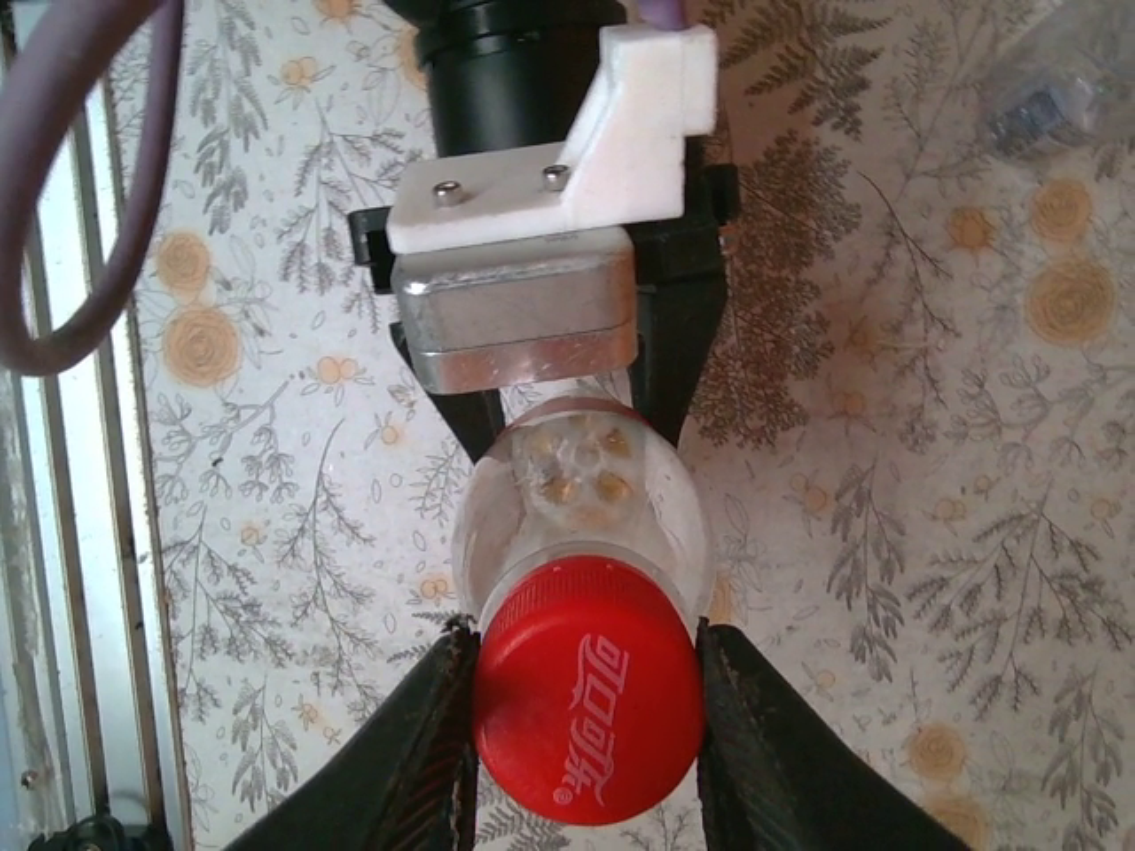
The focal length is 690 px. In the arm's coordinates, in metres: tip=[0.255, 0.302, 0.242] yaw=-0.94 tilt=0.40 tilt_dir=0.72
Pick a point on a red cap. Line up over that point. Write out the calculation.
Red cap: pixel (586, 718)
Going straight down, the gripper lands at: (584, 663)
Offset right in the image ≈ 0.000 m
Offset up in the image ≈ -0.003 m
Image right, in the arm's axes = (cos(yaw), sin(yaw)) = (cos(-0.94), sin(-0.94)) = (0.590, -0.808)
Image up, in the arm's axes = (-sin(yaw), cos(yaw)) = (0.808, 0.590)
Move = offset right × image right + offset up × image up = 0.000 × (0.590, -0.808) + (-0.003) × (0.808, 0.590) = (-0.002, -0.002) m
New position = tip + move = (0.255, 0.302) + (-0.002, -0.002) = (0.253, 0.300) m
Length of the move = √((-0.002)² + (-0.002)²) = 0.003 m
Lined up before moving (within 0.02 m)? 0.003 < 0.02, so yes
